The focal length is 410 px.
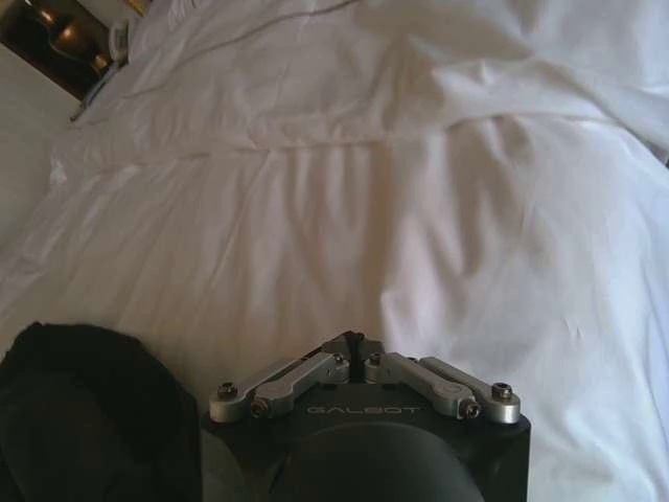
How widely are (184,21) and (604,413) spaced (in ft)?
3.521

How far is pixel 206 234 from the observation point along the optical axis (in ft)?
1.649

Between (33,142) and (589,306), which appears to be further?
(33,142)

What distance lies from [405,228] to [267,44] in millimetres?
406

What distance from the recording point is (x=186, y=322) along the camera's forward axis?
1.466 feet

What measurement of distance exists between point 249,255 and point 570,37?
0.335m

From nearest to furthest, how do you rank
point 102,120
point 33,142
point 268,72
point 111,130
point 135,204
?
point 268,72 → point 135,204 → point 111,130 → point 102,120 → point 33,142

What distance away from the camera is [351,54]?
1.485 ft

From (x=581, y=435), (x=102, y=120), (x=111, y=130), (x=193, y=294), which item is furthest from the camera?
(x=102, y=120)

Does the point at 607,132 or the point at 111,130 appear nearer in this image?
the point at 607,132

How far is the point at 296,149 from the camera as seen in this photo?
477mm

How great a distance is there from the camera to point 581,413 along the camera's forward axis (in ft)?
0.761

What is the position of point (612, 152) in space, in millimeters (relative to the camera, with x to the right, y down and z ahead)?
(192, -70, 277)

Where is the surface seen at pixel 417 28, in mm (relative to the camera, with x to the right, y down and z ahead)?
(83, -213, 383)

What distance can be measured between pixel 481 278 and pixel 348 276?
0.361 ft

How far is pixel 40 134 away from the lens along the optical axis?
3.071 m

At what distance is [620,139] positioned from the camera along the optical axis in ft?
0.925

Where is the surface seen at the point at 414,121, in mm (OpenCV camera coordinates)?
(72, -113, 349)

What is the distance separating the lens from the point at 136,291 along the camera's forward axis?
1.800 feet

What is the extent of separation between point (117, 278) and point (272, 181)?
315mm

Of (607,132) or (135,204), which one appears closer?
(607,132)

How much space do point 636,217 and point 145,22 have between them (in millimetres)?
1777

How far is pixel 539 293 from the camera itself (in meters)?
0.252
